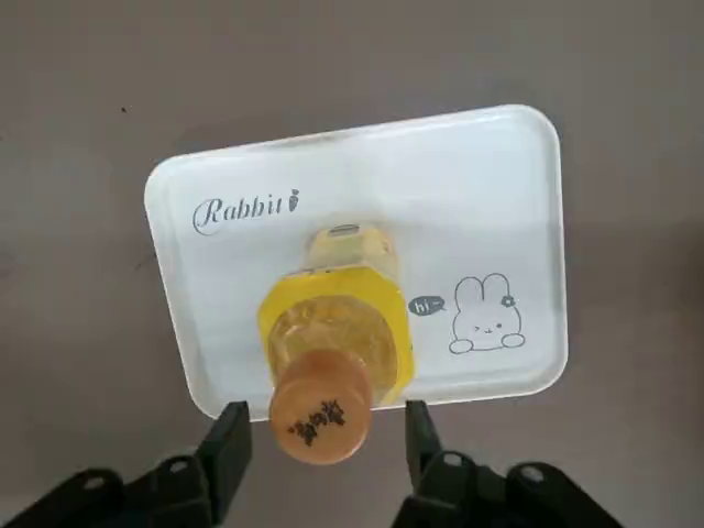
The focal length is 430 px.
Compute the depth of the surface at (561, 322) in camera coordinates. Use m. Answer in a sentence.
In this image, the depth of the surface at (561, 322) is roughly 0.333 m.
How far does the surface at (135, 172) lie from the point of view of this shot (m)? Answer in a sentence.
The depth at the surface at (135, 172) is 0.328 m.
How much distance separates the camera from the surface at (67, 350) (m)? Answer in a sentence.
The surface at (67, 350) appears at a camera distance of 0.364 m.
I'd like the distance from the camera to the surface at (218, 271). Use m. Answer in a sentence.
The distance between the lens and the surface at (218, 271) is 0.339 m.
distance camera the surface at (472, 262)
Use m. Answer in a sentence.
Relative to the camera, the surface at (472, 262) sits at a depth of 0.327 m.
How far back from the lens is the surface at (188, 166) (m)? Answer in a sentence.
From the lens, the surface at (188, 166) is about 0.323 m away.
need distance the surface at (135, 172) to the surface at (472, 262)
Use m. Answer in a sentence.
The Euclidean distance from the surface at (135, 172) to the surface at (472, 262) measures 0.269 m.
